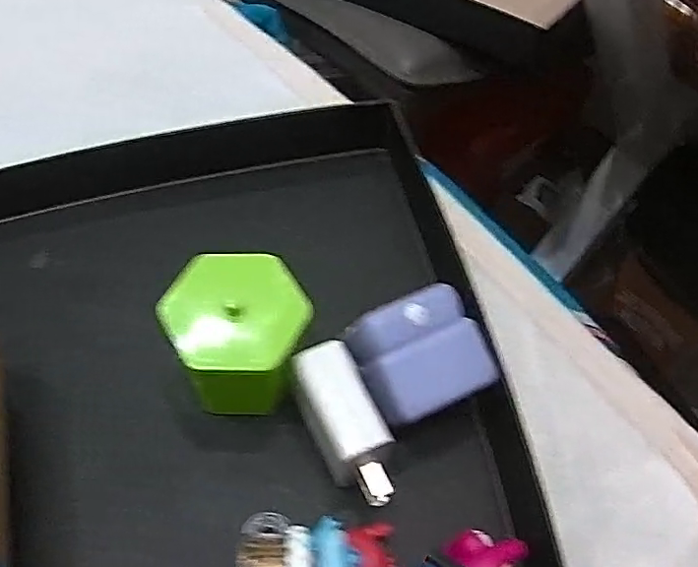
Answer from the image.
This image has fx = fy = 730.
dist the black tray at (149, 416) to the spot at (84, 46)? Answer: about 28.0 centimetres
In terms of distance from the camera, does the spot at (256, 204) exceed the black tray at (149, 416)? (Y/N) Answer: Y
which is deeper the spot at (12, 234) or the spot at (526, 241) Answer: the spot at (526, 241)
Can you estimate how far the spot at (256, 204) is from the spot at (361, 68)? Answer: about 18.2 centimetres
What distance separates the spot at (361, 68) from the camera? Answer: about 49.8 centimetres
